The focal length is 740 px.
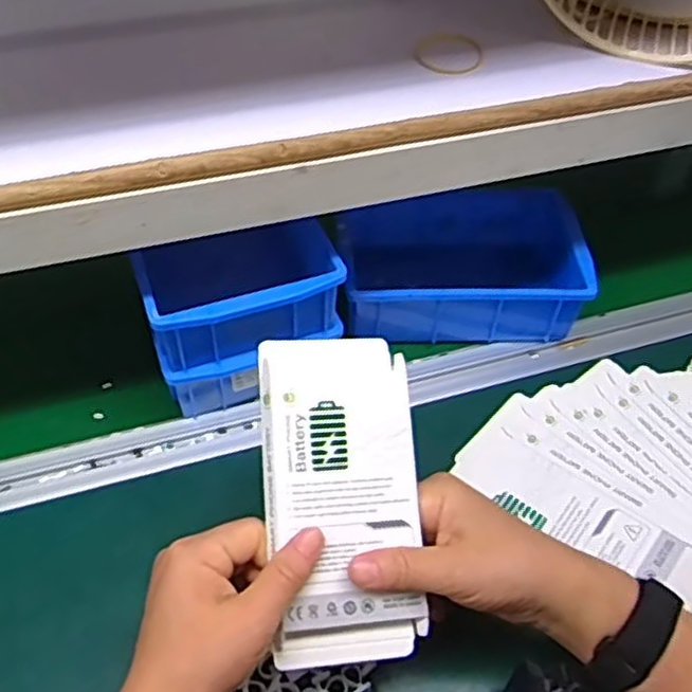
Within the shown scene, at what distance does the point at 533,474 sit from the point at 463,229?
0.804ft

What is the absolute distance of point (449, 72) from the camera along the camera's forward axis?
463 mm

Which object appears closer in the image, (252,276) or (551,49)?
(551,49)

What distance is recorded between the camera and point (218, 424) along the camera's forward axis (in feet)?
1.84

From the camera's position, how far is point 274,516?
15.36 inches

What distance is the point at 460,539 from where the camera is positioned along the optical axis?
0.39 meters

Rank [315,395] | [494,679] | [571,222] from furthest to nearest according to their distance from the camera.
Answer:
[571,222] > [494,679] > [315,395]

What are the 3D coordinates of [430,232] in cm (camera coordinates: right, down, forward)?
(7.6, -10.2, 66.6)

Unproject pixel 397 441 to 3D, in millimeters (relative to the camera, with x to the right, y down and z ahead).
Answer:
(28, 53, 407)

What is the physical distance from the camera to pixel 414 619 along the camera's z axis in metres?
0.40

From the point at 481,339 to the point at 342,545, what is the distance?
10.78 inches

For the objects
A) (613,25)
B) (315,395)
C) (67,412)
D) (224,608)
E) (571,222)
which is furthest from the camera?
(571,222)

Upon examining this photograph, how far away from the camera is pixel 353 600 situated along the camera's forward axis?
387mm

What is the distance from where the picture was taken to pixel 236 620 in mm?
352

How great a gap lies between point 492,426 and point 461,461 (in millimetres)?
36

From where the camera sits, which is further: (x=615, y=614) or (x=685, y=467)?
(x=685, y=467)

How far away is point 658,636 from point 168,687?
0.25 m

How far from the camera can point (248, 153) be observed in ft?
1.32

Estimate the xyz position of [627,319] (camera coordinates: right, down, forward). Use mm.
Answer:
(248, -24, 653)

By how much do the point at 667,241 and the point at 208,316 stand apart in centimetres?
85.0

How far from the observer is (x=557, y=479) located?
1.689 ft

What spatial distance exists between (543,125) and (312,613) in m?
0.31

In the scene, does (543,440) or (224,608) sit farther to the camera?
(543,440)
